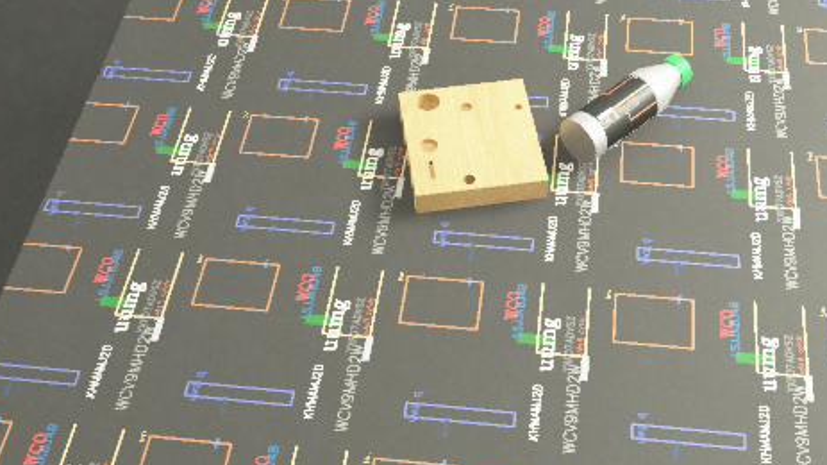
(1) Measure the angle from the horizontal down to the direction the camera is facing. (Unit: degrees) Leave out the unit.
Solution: 50
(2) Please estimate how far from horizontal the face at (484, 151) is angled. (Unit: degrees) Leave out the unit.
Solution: 0
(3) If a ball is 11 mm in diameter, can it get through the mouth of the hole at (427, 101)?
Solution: Yes
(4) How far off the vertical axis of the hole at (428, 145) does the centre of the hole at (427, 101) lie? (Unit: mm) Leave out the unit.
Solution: 56
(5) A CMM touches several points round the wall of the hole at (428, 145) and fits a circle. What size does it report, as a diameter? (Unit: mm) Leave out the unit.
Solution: 18
